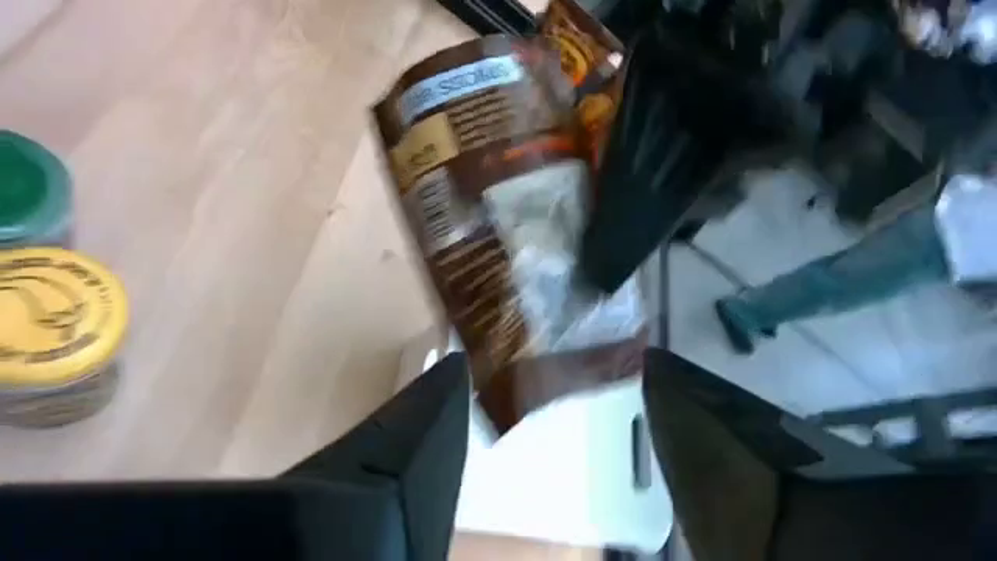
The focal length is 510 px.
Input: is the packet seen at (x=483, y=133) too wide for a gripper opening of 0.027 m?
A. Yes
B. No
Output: A
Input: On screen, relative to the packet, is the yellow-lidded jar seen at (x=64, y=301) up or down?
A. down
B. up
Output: A
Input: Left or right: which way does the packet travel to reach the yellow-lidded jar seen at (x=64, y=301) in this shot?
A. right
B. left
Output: B
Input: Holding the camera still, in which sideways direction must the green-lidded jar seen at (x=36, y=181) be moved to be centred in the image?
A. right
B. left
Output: A
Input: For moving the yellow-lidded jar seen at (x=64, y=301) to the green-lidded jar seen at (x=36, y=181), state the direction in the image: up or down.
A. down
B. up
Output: B
